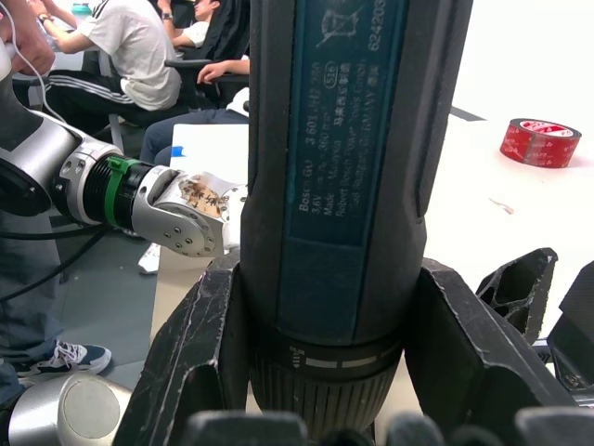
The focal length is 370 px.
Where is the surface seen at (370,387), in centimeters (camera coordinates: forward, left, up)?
(7.9, -1.5, -3.5)

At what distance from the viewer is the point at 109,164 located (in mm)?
261

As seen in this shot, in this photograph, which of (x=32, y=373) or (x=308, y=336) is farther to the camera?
(x=32, y=373)

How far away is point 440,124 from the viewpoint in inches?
2.38

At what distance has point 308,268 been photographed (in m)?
0.065

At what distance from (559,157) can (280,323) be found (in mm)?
650

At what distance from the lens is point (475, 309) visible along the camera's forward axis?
65 mm

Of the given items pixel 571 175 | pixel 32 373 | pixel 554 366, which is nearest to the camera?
pixel 554 366

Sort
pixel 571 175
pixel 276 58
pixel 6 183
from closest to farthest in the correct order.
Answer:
pixel 276 58 → pixel 6 183 → pixel 571 175

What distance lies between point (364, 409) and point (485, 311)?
3.7cm

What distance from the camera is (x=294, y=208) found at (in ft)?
0.205

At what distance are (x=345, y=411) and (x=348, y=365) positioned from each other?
0.58 inches

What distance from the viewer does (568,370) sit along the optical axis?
0.163 metres

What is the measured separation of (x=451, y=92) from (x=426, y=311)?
0.135 feet

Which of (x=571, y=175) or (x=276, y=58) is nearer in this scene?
(x=276, y=58)

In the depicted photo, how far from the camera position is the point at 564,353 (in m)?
0.167

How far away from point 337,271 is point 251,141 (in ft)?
0.090

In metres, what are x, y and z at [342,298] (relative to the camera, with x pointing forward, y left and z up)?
(0.066, -0.008, -0.014)

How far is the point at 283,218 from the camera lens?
6.4 cm

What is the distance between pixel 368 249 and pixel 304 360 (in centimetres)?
2.7

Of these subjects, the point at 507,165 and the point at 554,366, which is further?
the point at 507,165

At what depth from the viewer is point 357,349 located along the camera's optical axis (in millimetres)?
72

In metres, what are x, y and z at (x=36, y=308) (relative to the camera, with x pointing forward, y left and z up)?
(0.830, 0.607, -0.194)
